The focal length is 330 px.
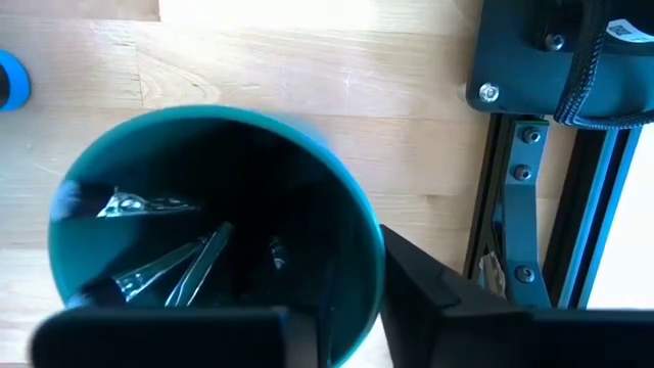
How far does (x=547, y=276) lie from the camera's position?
220 millimetres

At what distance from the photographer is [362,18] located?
180 millimetres

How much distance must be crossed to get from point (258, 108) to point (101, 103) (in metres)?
0.091

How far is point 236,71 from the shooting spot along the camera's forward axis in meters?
0.187

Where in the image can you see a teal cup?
[357, 235]

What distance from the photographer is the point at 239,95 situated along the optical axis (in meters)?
0.191

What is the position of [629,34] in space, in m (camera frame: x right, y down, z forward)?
(0.128, -0.062, 0.139)

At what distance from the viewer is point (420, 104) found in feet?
0.637

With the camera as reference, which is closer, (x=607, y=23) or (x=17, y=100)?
(x=607, y=23)

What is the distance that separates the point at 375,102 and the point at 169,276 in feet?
0.464

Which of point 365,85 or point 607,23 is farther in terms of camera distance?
point 365,85

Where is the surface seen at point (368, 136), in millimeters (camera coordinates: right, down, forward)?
(26, -27, 199)

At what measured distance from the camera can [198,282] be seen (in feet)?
0.344

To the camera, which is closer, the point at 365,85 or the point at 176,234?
the point at 176,234

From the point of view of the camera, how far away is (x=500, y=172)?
18.5 centimetres

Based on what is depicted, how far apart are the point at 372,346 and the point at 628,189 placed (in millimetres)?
199

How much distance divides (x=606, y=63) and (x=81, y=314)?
0.219 meters

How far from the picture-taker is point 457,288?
0.065m
